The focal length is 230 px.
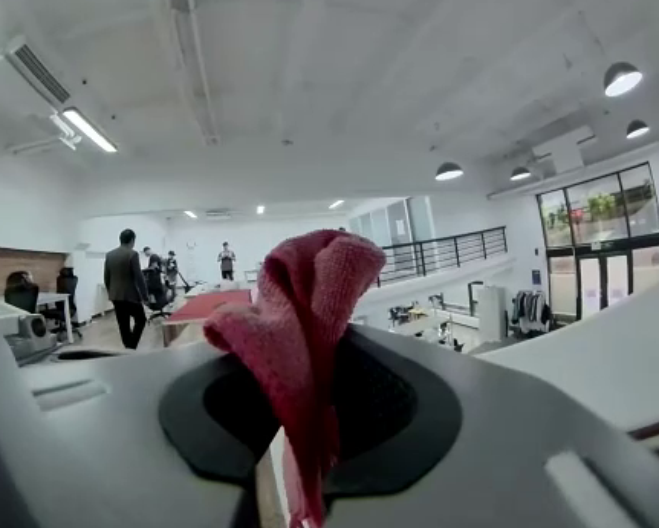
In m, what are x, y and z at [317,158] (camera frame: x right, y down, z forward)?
(-0.226, -1.976, 4.017)

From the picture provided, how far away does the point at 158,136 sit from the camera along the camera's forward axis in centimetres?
283.2

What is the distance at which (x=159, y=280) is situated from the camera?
3665mm

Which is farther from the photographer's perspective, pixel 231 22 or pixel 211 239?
pixel 211 239

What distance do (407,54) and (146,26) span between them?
2.990 m

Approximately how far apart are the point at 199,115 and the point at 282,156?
5.357 ft

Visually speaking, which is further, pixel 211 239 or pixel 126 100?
pixel 211 239

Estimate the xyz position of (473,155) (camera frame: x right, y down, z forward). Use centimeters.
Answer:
(365.6, -254.5, 481.5)

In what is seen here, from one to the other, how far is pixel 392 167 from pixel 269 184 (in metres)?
2.583

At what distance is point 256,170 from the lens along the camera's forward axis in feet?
12.310

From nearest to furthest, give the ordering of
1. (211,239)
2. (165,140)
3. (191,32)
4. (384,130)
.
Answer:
1. (191,32)
2. (165,140)
3. (384,130)
4. (211,239)

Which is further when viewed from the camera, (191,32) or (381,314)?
(381,314)

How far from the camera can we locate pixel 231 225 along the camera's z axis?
6.772 m

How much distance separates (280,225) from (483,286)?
6782 millimetres

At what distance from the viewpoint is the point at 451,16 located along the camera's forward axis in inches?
56.56

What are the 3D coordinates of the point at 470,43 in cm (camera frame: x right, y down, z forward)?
(183.6, -260.8, 178.8)

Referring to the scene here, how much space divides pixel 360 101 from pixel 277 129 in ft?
4.999

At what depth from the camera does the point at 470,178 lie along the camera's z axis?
16.958 ft

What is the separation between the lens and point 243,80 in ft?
7.297

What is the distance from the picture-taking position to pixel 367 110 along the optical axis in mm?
3248

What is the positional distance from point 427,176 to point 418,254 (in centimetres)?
185.5

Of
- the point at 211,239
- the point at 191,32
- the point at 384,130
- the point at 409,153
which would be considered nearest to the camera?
the point at 191,32

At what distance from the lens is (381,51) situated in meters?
2.030
